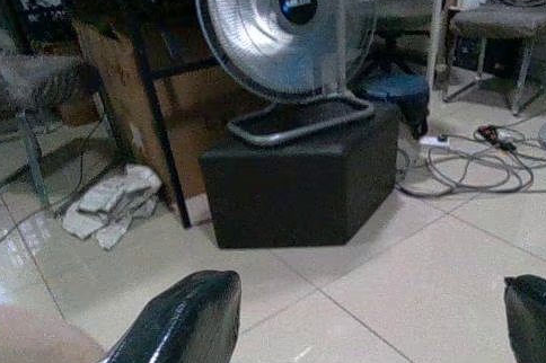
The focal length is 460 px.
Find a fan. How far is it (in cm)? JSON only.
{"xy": [291, 37], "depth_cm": 109.4}
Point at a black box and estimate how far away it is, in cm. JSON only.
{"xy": [328, 162], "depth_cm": 112.1}
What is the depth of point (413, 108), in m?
1.476
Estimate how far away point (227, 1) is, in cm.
101.4
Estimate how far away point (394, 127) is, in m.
1.361
